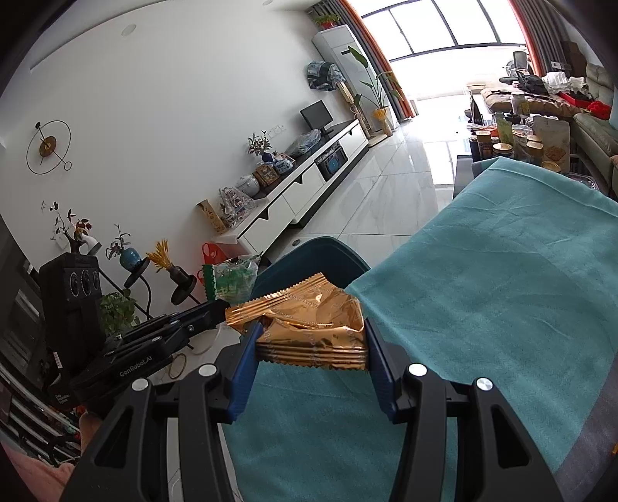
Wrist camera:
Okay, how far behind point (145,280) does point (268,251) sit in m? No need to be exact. By about 0.6 metres.
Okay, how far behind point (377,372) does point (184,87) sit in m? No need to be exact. By about 1.2 metres.
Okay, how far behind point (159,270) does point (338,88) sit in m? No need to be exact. By about 0.9 metres.
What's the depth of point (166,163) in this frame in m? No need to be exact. I'd estimate 1.4 metres.
